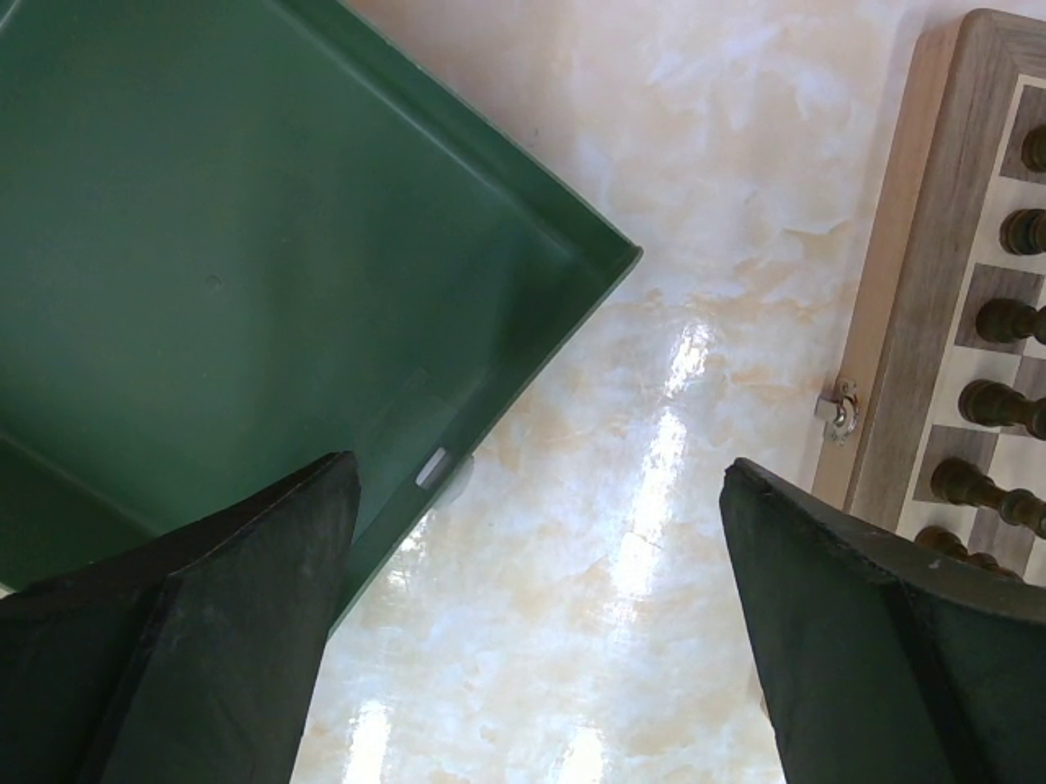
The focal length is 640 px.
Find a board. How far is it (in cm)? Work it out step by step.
Pixel: (938, 262)
Edges: (929, 33), (929, 525)
Size in pixels = 525 - 33 = 492 px
Physical size ≈ 18.5 cm
Distance = focal length · physical size / size in pixels = 640 · 18.5 / 492 = 24.1 cm
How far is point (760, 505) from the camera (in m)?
0.122
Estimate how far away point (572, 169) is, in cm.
23.0
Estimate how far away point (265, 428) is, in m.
0.232
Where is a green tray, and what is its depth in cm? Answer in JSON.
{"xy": [278, 257], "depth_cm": 22.1}
